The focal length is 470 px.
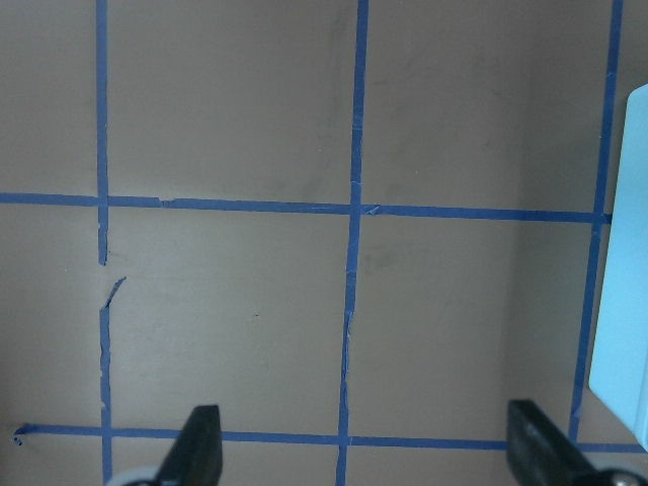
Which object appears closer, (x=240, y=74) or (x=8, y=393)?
(x=240, y=74)

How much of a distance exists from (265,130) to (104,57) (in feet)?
0.544

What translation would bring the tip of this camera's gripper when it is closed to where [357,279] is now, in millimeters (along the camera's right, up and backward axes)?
(20, 21, -308)

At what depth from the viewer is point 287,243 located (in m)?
0.464

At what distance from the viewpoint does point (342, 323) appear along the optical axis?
0.474m

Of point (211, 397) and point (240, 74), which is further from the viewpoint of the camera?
point (211, 397)

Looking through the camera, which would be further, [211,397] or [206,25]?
[211,397]

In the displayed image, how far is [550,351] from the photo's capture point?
47.7 cm

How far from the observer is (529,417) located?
13.1cm

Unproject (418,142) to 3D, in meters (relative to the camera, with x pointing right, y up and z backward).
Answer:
(0.089, 0.097, -0.451)

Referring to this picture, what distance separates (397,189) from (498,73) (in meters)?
0.143

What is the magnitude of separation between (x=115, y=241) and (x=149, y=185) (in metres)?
0.065

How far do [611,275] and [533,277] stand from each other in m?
0.072

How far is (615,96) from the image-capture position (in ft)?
1.458

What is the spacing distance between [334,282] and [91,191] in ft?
0.833

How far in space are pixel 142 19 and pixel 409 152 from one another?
280 millimetres

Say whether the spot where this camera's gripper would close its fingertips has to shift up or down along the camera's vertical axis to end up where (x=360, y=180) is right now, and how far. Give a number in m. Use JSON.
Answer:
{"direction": "up", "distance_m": 0.118}

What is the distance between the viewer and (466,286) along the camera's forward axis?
0.469m

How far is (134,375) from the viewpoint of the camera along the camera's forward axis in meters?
0.483

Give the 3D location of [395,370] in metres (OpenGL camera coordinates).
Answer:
(0.071, -0.130, -0.480)

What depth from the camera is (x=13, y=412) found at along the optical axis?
0.489 metres

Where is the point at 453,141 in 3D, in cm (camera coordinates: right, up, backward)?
(12.1, 9.8, -45.1)

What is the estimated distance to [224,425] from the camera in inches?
19.26

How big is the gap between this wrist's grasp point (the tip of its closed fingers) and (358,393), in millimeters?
338

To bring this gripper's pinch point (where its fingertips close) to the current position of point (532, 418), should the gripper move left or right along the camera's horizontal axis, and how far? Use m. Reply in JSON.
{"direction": "right", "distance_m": 0.045}
